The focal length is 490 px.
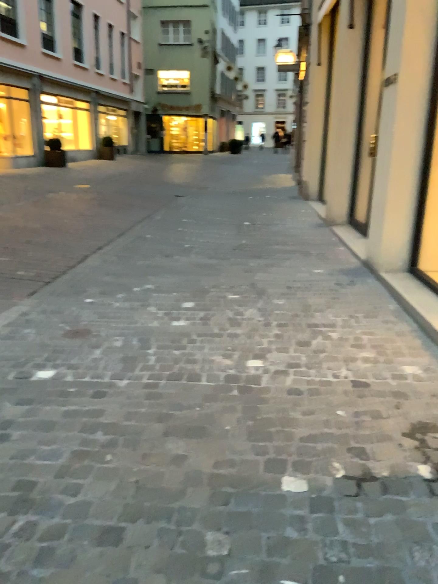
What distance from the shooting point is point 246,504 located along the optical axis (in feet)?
5.70

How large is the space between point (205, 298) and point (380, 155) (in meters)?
2.00

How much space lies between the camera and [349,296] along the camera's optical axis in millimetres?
3967

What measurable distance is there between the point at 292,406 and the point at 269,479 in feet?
1.87

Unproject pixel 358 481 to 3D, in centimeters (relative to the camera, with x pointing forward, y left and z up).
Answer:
(184, -53, -74)

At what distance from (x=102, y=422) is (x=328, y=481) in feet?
3.43

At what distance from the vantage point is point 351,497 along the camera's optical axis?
176 centimetres

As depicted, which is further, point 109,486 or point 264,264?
point 264,264

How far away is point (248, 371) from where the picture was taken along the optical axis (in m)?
2.74

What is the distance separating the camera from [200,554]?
1537mm

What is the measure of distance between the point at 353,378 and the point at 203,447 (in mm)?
999

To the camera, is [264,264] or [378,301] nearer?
[378,301]

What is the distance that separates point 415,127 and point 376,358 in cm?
218

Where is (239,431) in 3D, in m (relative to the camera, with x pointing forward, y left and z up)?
(2.18, -0.10, -0.65)

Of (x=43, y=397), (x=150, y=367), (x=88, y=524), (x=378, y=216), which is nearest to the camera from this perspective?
(x=88, y=524)

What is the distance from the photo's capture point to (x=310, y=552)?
1.53 m

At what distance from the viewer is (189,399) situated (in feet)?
8.05

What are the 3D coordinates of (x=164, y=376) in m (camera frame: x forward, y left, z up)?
(2.69, 0.30, -0.50)

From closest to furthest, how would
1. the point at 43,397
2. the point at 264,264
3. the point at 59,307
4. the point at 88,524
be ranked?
the point at 88,524 < the point at 43,397 < the point at 59,307 < the point at 264,264

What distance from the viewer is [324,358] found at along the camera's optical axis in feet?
9.49

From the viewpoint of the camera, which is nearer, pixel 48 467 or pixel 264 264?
pixel 48 467

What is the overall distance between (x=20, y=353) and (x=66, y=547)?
171 cm

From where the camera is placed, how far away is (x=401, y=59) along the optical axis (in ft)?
12.9
